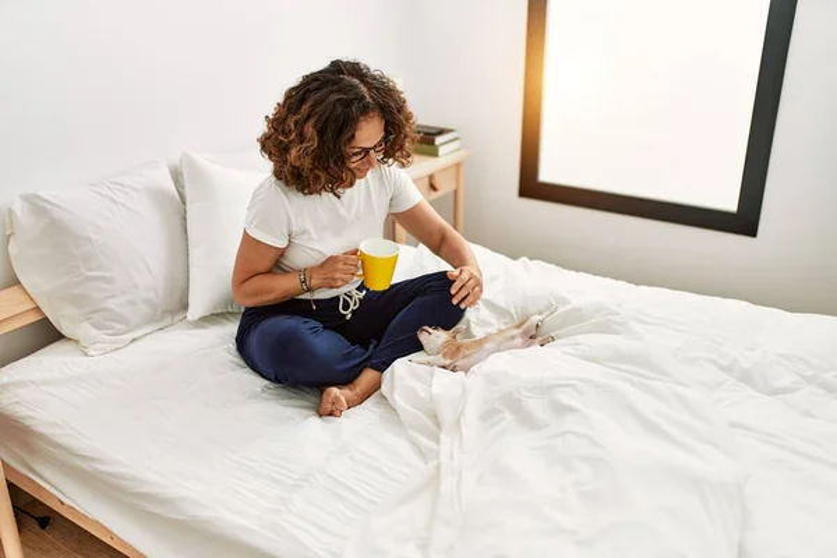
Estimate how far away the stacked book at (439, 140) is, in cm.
277.1
